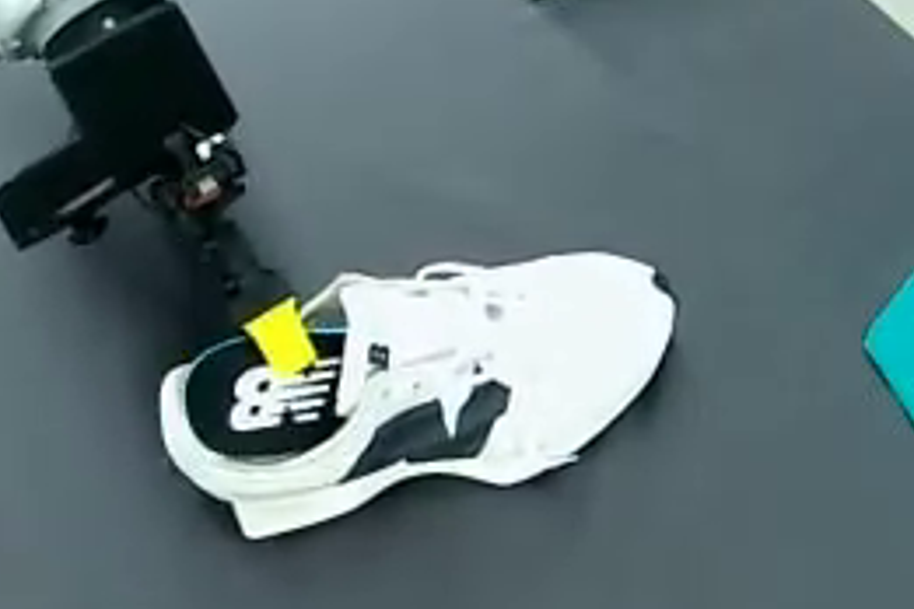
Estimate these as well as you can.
In the real world, how wide is the shoe near (481, 376)?
10.8 cm
